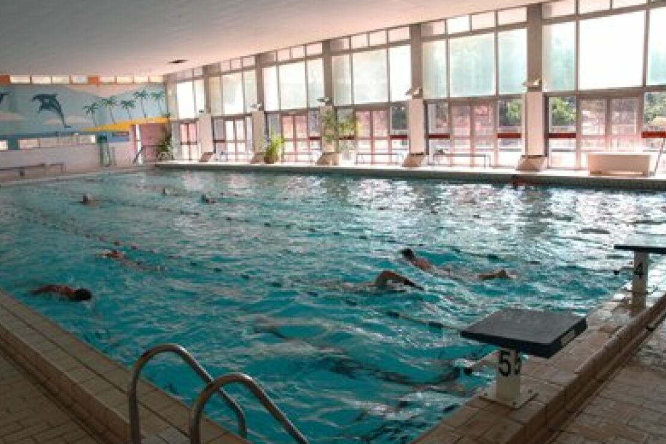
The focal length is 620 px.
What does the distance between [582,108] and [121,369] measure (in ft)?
46.9

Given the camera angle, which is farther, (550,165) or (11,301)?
(550,165)

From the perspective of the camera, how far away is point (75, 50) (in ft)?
56.4

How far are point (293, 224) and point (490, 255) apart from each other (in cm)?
421

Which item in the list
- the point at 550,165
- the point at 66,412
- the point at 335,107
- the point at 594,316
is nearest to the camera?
the point at 66,412

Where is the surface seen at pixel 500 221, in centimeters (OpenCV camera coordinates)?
(286, -1, 1063)

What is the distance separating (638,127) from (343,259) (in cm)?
975

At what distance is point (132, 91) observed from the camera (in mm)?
28608

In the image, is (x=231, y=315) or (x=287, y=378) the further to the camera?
(x=231, y=315)

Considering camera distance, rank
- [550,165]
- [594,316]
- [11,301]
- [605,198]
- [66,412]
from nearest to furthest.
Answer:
[66,412] → [594,316] → [11,301] → [605,198] → [550,165]

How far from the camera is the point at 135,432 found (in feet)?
10.2

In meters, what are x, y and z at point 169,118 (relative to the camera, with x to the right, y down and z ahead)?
(-7.87, -5.01, 29.75)

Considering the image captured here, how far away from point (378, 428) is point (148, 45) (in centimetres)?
1578

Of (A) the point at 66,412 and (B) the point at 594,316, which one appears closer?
(A) the point at 66,412

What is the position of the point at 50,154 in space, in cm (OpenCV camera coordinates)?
(-1222, -292, 2657)

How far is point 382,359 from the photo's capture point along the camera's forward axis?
17.4 ft

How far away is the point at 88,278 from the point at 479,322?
6556 millimetres

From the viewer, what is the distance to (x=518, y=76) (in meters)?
16.7

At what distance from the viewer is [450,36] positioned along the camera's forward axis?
706 inches

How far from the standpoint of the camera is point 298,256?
896 cm

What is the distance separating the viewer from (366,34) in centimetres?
2025

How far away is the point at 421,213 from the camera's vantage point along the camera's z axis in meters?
11.8

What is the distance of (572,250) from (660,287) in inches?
119
